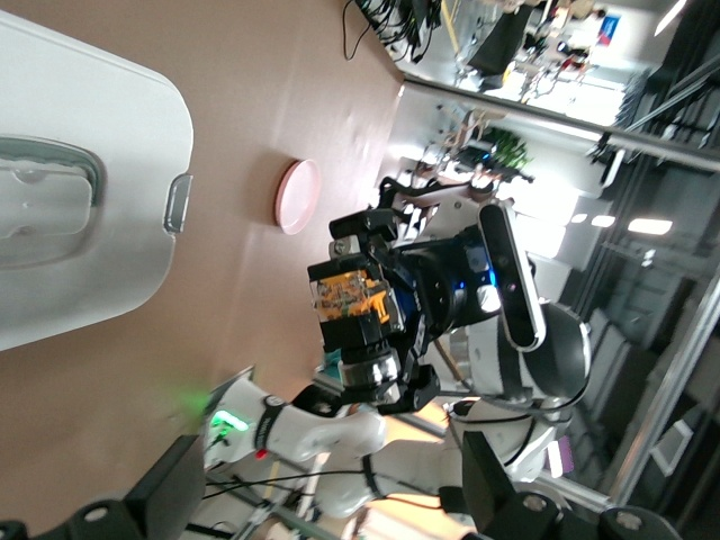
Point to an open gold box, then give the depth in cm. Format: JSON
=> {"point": null, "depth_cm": null}
